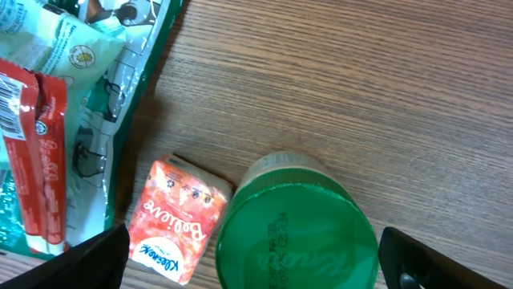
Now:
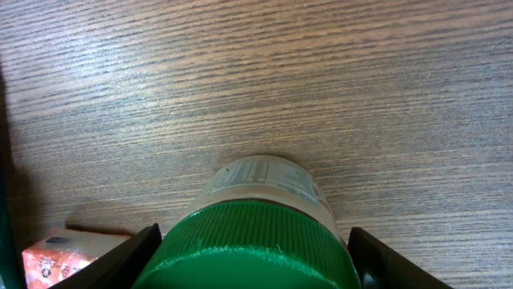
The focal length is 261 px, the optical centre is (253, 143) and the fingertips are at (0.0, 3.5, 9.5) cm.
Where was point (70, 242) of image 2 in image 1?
[187, 167]
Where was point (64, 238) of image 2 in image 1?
[180, 162]
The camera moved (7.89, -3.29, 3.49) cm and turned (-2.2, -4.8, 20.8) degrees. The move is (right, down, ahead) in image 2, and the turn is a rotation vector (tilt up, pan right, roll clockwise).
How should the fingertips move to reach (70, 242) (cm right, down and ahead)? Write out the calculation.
In image 1: (187, 167)
Lens distortion: small
With the camera's turn undone = (187, 167) rotated by (2.2, 4.8, -20.8) degrees = (220, 174)
Parallax in x = 220 − 70 = 150 px
Pixels from centre = 220 − 253 = -33 px
Depth = (focal length × move right − pixels from centre × move ahead) / parallax = (261 × 7.89 − (-33) × 3.49) / 150 = (2059.29 − (-115.17)) / 150 = 2174.46 / 150 = 14.5 cm
Right of the camera ≈ -10.4 cm
Down from the camera ≈ 5.5 cm
From the fingertips = (right, down, depth) − fingertips = (-10.4, 5.5, 14.5) − (0.0, 3.5, 9.5) = (-10.4, 2.0, 5.0) cm
Would the fingertips close on that exact spot? no
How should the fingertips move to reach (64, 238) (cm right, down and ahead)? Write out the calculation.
In image 1: (180, 162)
Lens distortion: small
With the camera's turn undone = (180, 162) rotated by (2.2, 4.8, -20.8) degrees = (212, 172)
Parallax in x = 212 − 64 = 148 px
Pixels from centre = 212 − 253 = -41 px
Depth = (focal length × move right − pixels from centre × move ahead) / parallax = (261 × 7.89 − (-41) × 3.49) / 148 = (2059.29 − (-143.09)) / 148 = 2202.38 / 148 = 14.9 cm
Right of the camera ≈ -11.0 cm
Down from the camera ≈ 5.4 cm
From the fingertips = (right, down, depth) − fingertips = (-11.0, 5.4, 14.9) − (0.0, 3.5, 9.5) = (-11.0, 1.9, 5.4) cm
Would the fingertips close on that exact spot? no
